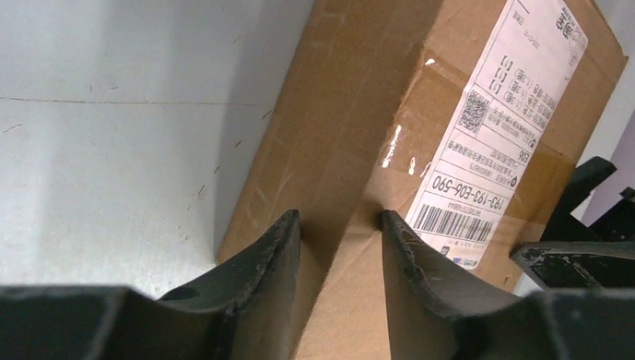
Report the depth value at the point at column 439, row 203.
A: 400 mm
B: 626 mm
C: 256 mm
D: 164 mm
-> D
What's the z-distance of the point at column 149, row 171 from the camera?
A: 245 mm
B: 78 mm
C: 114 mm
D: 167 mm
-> D
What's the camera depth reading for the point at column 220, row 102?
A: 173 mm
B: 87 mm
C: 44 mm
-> A
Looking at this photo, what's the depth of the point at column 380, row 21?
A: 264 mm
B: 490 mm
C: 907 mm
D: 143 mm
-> D
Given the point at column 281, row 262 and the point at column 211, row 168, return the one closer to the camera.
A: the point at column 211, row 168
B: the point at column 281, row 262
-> B
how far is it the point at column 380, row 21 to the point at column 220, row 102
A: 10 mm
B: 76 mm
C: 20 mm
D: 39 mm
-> B
